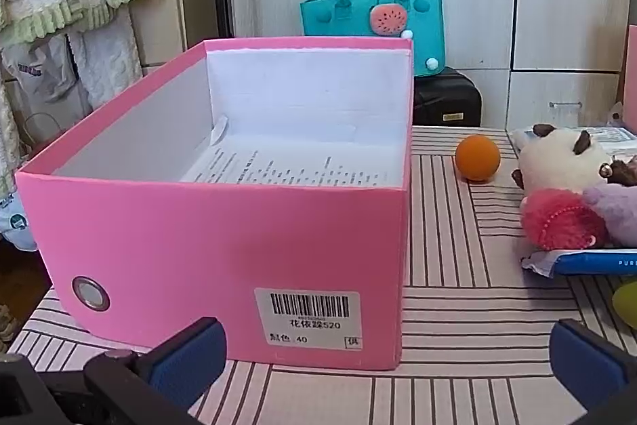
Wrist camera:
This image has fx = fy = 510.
Q: If a depth image from this camera shows near things brighter, would the red fluffy ball near x=553, y=221 appear brighter than the orange ball near x=477, y=158?
A: yes
Q: If an editor dragged the two together until they overlapped, respecting occlusion by depth, which of the orange ball near x=477, y=158 or the red fluffy ball near x=553, y=221 would stay fully visible?
A: the red fluffy ball
